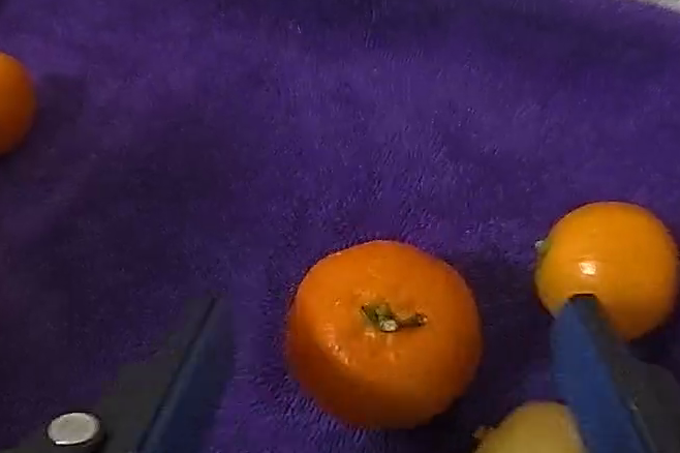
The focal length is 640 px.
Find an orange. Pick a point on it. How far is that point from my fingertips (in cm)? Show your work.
Where the fingertips would meet: pixel (398, 316), depth: about 12.9 cm
Orange: pixel (384, 322), depth: about 12.1 cm
Forward = object depth - fingertip depth = 12.1 - 12.9 = -0.8 cm
Right of the fingertips: about -0.3 cm
Down from the fingertips: about -0.1 cm
Straight-line distance = sqrt(forward^2 + right^2 + down^2) = sqrt((-0.8)^2 + (-0.3)^2 + (-0.1)^2) = 0.9 cm
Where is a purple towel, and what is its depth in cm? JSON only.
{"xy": [247, 107], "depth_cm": 20.2}
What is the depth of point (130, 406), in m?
0.08
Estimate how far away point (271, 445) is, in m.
0.14
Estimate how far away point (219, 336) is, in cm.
9.7
